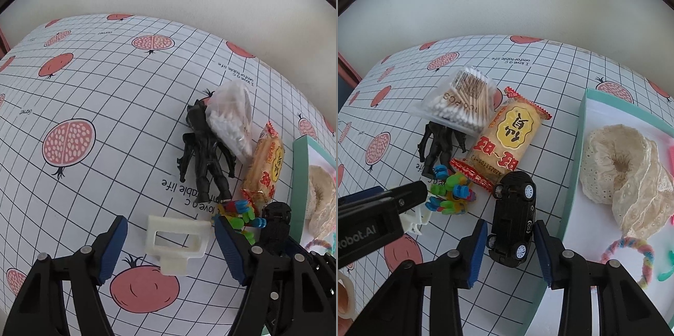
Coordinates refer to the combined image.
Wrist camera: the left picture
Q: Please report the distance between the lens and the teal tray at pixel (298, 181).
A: Roughly 0.159 m from the viewpoint.
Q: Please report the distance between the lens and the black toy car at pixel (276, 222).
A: Roughly 0.132 m from the viewpoint.
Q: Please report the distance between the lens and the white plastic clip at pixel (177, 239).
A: Roughly 0.140 m from the viewpoint.
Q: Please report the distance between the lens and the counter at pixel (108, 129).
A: Roughly 0.160 m from the viewpoint.
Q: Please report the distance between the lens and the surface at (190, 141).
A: Roughly 0.144 m from the viewpoint.
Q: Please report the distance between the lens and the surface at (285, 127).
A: Roughly 0.197 m from the viewpoint.
